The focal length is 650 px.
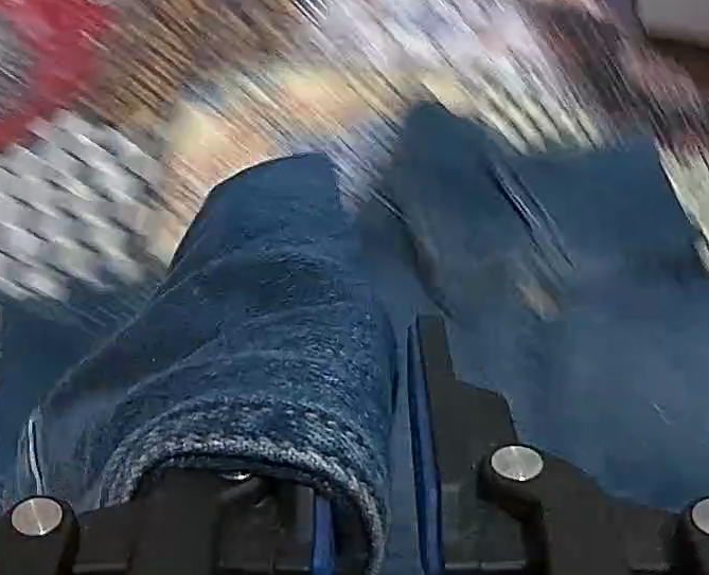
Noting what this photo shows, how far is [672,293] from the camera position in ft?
1.127

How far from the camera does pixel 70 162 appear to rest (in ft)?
1.087

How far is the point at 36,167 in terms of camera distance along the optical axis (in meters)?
0.322

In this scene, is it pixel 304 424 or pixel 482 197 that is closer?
pixel 304 424

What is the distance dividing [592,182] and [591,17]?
33.4 centimetres

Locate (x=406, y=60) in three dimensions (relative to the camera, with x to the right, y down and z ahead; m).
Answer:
(0.034, -0.149, 0.411)

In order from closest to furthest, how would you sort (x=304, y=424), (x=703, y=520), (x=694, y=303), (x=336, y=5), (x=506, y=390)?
(x=703, y=520), (x=304, y=424), (x=506, y=390), (x=694, y=303), (x=336, y=5)

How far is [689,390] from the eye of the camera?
0.315 metres

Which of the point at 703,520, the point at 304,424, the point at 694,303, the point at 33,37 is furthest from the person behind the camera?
the point at 33,37

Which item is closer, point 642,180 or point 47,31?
point 642,180

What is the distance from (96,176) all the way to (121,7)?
0.194 m

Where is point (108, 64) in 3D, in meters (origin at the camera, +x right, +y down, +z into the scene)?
(-0.180, -0.155, 0.425)

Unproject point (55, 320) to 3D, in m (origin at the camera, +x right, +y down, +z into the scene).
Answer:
(-0.139, 0.020, 0.283)

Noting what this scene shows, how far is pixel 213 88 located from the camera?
375 millimetres

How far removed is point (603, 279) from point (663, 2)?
6.055ft

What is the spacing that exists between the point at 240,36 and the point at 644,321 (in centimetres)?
34.4

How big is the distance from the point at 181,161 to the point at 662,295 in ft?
0.921

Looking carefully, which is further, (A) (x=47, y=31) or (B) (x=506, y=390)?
(A) (x=47, y=31)

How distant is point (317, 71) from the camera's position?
0.397 m

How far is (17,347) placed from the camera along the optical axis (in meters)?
0.269

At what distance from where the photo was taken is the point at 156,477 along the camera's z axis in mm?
84

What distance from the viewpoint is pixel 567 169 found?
0.343 metres

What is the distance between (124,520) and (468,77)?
385 millimetres
